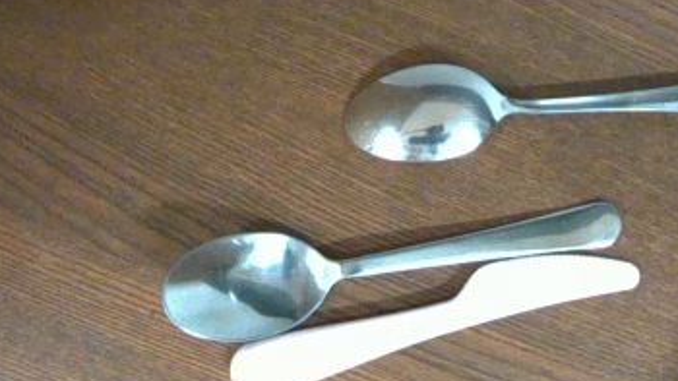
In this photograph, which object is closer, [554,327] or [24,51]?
[554,327]

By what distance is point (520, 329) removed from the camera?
0.850 ft

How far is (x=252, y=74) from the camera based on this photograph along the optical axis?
0.913 feet

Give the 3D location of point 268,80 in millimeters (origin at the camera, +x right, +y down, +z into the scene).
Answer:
(-30, -48, 278)

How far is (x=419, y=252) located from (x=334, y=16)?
11.1cm

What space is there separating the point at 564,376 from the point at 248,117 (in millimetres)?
174

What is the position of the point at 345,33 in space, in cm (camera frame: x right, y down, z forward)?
(0.4, -6.9, 28.2)

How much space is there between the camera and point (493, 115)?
269 mm

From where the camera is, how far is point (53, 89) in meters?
0.276

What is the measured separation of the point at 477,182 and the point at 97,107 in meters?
0.165

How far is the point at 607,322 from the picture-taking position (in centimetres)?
26.0

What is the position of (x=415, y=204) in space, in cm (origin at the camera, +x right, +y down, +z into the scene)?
(3.3, 0.6, 26.9)

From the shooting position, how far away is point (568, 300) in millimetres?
261

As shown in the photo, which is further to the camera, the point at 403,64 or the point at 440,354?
the point at 403,64

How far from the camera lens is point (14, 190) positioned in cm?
26.8

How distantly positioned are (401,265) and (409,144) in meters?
0.052

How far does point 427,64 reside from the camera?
27.5 centimetres

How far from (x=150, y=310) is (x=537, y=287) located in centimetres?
16.1

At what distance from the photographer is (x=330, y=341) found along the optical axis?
254 mm

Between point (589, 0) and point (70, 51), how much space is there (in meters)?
0.232
